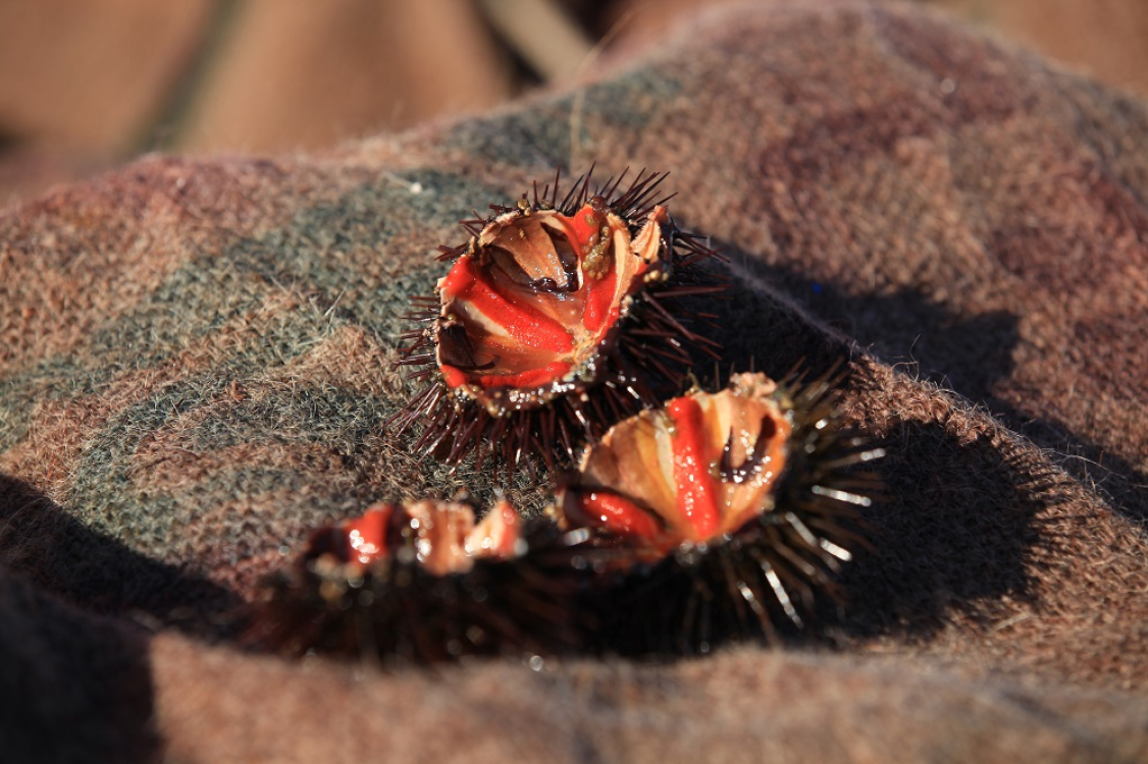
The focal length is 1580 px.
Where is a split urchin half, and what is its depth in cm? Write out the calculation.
Position in the image: (425, 589)
Endpoints: (255, 607), (579, 580)
Size in pixels = √((579 − 255)² + (607 − 580)²) = 325 px
True size ≈ 5.6 cm
Depth = focal length × true size / size in pixels = 1580 × 5.6 / 325 = 27.2 cm
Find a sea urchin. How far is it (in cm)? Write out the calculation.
Position in the image: (554, 323)
Endpoints: (416, 444), (673, 224)
Size in pixels = √((673 − 416)² + (444 − 224)²) = 338 px
True size ≈ 7.3 cm
Depth = focal length × true size / size in pixels = 1580 × 7.3 / 338 = 34.1 cm
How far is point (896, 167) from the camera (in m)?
0.452
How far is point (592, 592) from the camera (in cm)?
28.7
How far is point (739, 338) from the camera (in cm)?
37.8
